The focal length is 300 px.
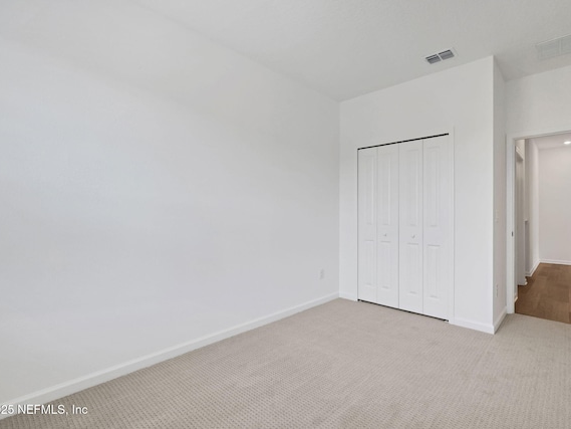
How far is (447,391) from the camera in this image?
1976 millimetres

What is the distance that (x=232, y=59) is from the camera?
297cm

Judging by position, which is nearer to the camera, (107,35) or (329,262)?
(107,35)

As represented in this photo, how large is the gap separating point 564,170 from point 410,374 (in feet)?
23.1

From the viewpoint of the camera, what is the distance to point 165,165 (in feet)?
8.26

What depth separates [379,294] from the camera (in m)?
3.84

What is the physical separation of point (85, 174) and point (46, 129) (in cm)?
34

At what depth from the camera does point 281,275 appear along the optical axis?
3448mm

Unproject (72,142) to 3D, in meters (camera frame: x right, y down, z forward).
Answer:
(-1.42, -0.48, 2.08)

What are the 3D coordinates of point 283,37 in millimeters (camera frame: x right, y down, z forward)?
(-14, -1600, 2734)

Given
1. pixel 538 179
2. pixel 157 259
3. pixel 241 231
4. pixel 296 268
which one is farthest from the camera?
pixel 538 179

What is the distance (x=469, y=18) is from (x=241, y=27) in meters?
1.87

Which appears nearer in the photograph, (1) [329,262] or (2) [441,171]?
(2) [441,171]

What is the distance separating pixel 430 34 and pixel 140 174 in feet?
8.85

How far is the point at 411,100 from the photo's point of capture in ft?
11.5

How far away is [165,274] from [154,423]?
106 cm

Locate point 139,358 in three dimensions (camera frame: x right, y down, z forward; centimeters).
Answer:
(-112, 111, 238)

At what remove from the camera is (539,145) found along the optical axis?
20.4ft

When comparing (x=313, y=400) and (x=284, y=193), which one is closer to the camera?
(x=313, y=400)

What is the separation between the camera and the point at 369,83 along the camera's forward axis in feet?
11.9

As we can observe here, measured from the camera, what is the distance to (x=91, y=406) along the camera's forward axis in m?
1.94

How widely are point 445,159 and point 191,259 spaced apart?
285cm

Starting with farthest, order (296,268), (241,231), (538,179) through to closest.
(538,179), (296,268), (241,231)
